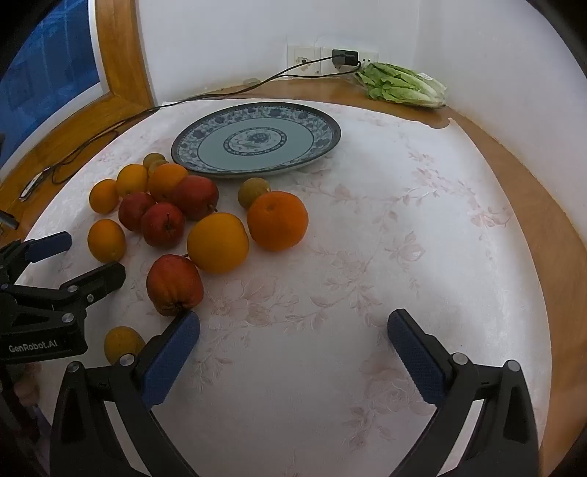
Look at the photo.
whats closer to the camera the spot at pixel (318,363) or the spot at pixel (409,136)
spot at pixel (318,363)
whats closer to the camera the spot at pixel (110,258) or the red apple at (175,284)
red apple at (175,284)
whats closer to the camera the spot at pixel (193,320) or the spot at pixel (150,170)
spot at pixel (193,320)
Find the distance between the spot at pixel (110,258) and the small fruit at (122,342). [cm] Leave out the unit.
6.9
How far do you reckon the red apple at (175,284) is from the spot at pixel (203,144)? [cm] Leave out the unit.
18.4
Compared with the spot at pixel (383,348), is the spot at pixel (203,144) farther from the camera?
yes
